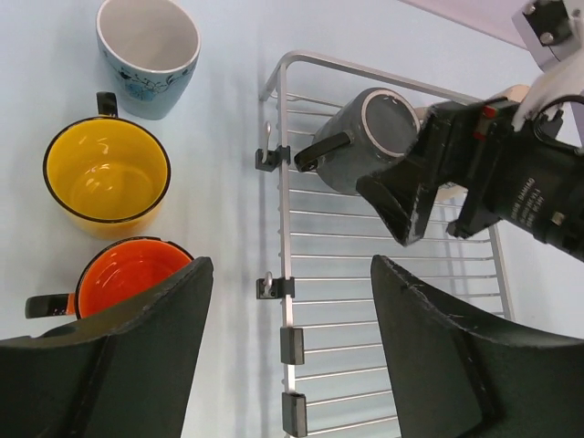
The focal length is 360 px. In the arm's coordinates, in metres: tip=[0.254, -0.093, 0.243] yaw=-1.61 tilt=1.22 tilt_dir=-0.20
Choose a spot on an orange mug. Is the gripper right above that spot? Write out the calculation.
Orange mug: pixel (128, 283)
Spot straight below the gripper: (201, 304)
Error right in the image ≈ -0.070 m
Error up in the image ≈ 0.016 m
Image right, in the arm's axes = (cos(yaw), sin(yaw)) = (cos(-1.61), sin(-1.61)) = (-0.039, -0.999)
Image up, in the arm's axes = (-sin(yaw), cos(yaw)) = (0.999, -0.039)
Move = error right × image right + error up × image up = -0.070 × (-0.039, -0.999) + 0.016 × (0.999, -0.039) = (0.019, 0.069) m
Target = tip + move = (0.254, -0.093) + (0.019, 0.069) = (0.273, -0.024) m
Length of the move = √(0.019² + 0.069²) = 0.072 m
Lined up (within 0.02 m)? 0.072 ≥ 0.02, so no
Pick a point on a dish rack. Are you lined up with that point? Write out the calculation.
Dish rack: pixel (283, 219)
Spot straight below the gripper: (201, 304)
Error right in the image ≈ 0.062 m
Error up in the image ≈ 0.076 m
Image right, in the arm's axes = (cos(yaw), sin(yaw)) = (cos(-1.61), sin(-1.61)) = (-0.039, -0.999)
Image up, in the arm's axes = (-sin(yaw), cos(yaw)) = (0.999, -0.039)
Move = error right × image right + error up × image up = 0.062 × (-0.039, -0.999) + 0.076 × (0.999, -0.039) = (0.074, -0.065) m
Target = tip + move = (0.254, -0.093) + (0.074, -0.065) = (0.328, -0.158) m
Length of the move = √(0.074² + (-0.065)²) = 0.098 m
Lined up (within 0.02 m)? 0.098 ≥ 0.02, so no
